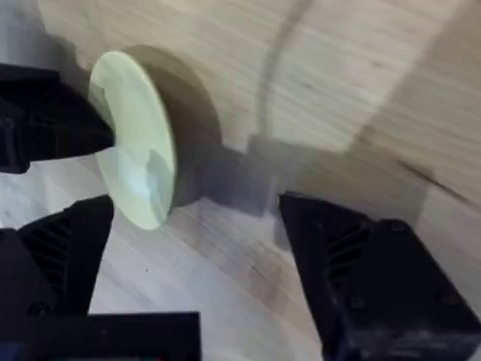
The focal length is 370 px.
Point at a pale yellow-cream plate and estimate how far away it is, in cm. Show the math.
Location: (135, 137)
Endpoints: (118, 51), (148, 230)
Size in the image = sqrt((148 - 118)^2 + (230 - 51)^2) = 181 px
Actual size: about 11.3 cm
Distance = focal length * actual size / size in the image = 370 * 11.3 / 181 = 23.1 cm
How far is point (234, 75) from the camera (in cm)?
20.0
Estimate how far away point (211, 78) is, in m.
0.208
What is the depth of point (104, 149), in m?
0.270
